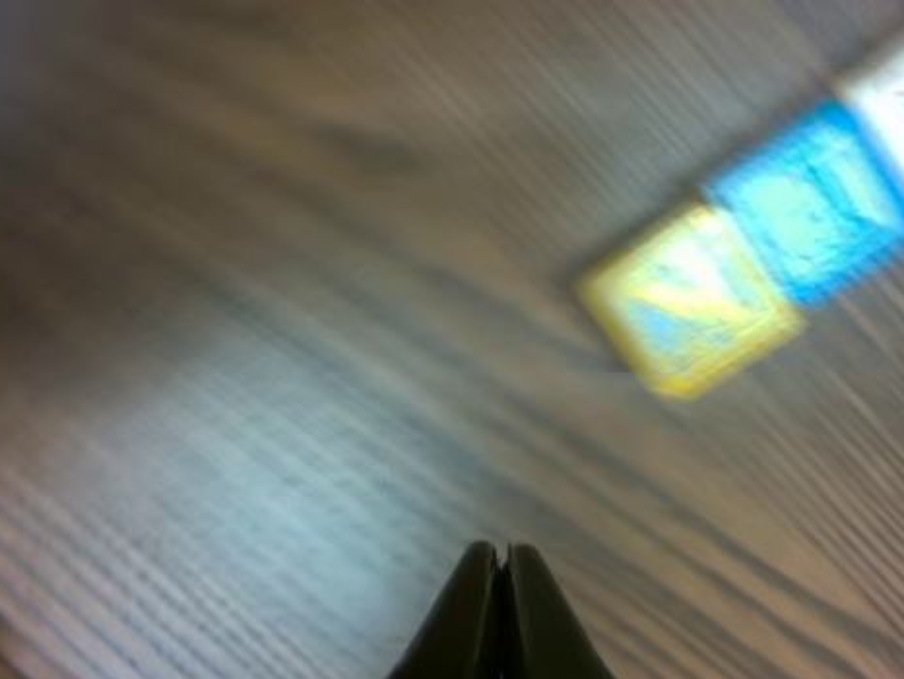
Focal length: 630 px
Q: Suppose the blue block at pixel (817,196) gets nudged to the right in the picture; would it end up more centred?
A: no
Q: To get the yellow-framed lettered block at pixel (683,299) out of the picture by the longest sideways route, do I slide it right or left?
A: left
